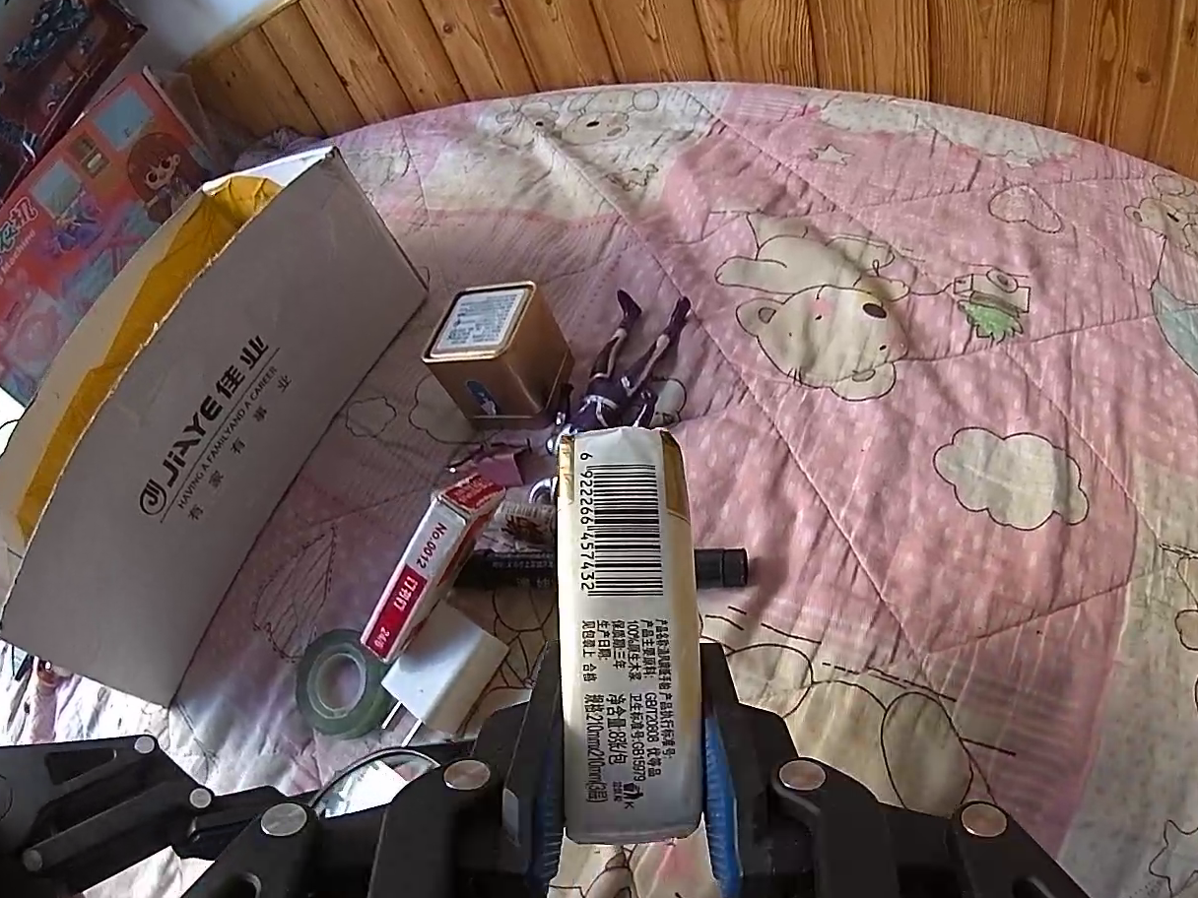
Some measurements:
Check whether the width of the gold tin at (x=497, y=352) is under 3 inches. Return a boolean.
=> True
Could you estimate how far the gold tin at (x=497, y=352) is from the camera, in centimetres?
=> 23.8 centimetres.
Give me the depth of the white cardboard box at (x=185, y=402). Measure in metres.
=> 0.230 metres.
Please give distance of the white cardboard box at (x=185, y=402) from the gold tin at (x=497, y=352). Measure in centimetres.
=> 15.8 centimetres.
